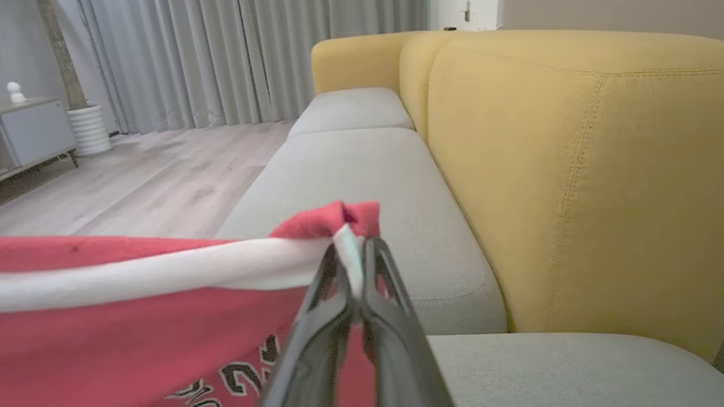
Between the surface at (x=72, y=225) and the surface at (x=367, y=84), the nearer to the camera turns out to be the surface at (x=72, y=225).
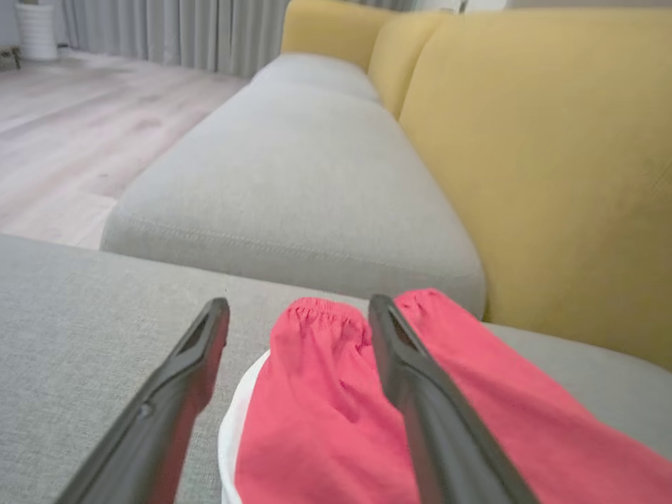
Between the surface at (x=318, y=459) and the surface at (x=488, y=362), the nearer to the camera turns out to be the surface at (x=318, y=459).
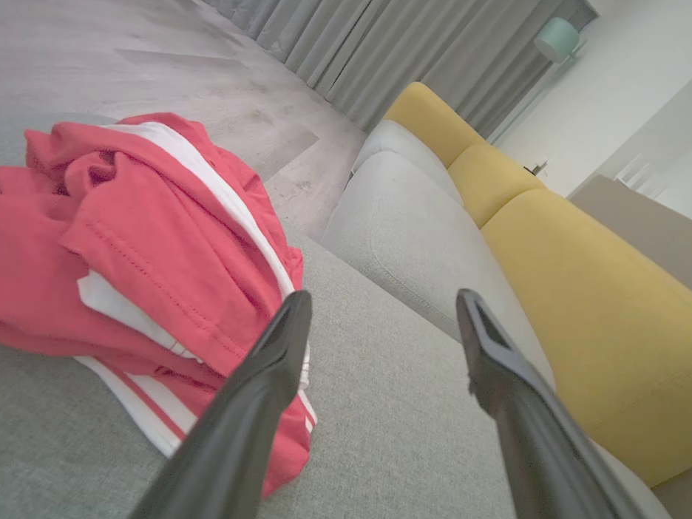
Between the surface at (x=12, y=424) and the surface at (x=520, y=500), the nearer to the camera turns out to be the surface at (x=520, y=500).
